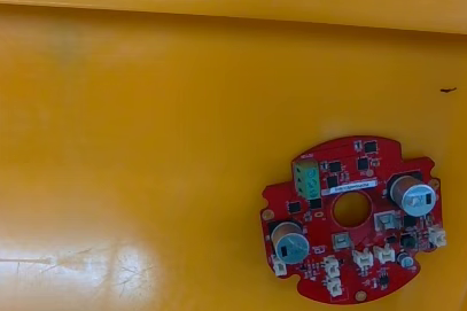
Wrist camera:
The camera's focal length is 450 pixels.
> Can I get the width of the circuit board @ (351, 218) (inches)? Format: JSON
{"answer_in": 3.6}
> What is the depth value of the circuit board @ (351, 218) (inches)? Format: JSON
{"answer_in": 9.1}
